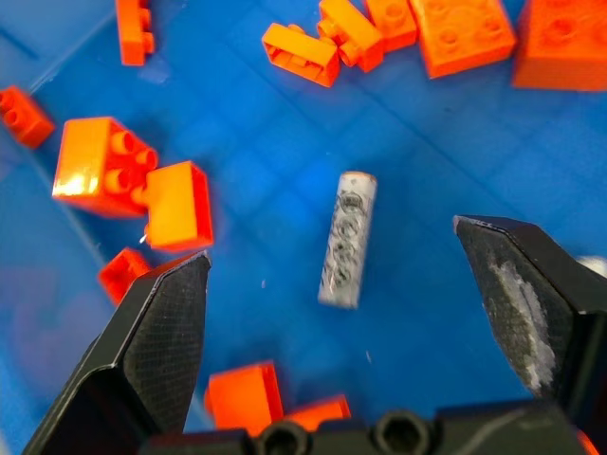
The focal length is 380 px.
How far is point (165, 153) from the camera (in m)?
0.16
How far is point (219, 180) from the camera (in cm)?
15.2
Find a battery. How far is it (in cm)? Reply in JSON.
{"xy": [345, 239], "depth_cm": 13.0}
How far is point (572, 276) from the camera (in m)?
0.06
